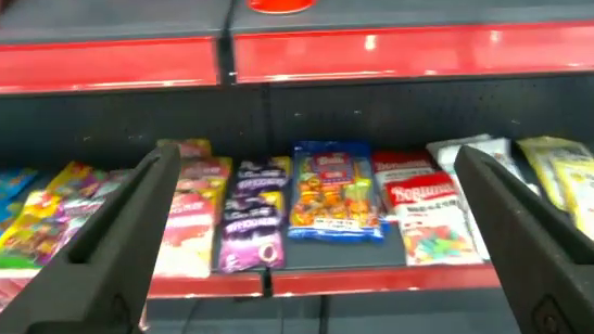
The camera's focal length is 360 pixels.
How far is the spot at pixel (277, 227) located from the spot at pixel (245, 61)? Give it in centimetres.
Measured in 3D, the distance from the spot at pixel (277, 227) to the spot at pixel (245, 61) is 37.8 cm.
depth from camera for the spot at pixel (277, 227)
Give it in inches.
The distance between the lens and the spot at pixel (277, 227) is 24.5 in.
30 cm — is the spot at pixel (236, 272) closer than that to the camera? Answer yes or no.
No
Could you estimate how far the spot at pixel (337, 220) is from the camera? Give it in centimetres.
In this image, the depth of the spot at pixel (337, 220) is roughly 60.8 cm.
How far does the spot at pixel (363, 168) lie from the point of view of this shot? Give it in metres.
The spot at pixel (363, 168) is at a depth of 0.696 m.
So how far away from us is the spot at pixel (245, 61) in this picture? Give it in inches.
Seen from the camera, the spot at pixel (245, 61) lies at a depth of 11.8 in.
